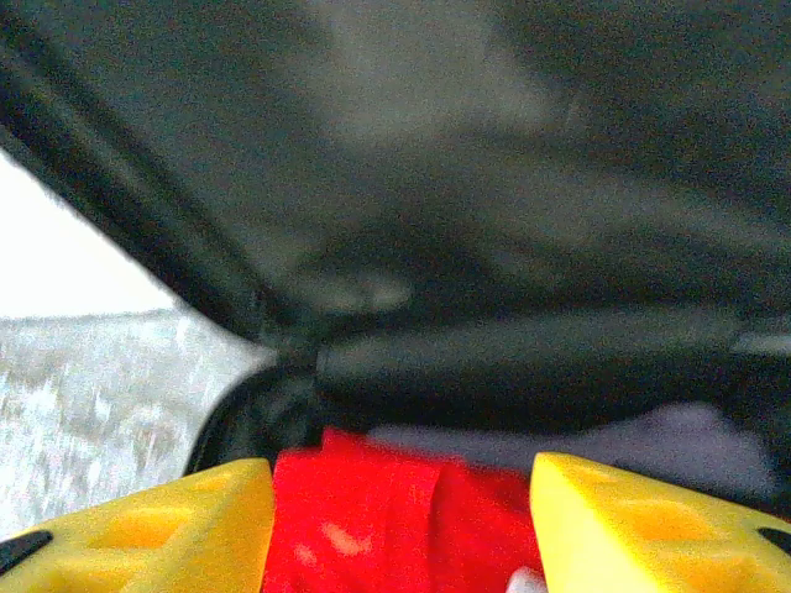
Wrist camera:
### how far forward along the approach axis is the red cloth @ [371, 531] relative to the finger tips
0.086 metres

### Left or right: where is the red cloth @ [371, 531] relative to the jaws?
Left

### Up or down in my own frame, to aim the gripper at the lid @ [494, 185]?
Up

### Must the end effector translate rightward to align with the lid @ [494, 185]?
Yes

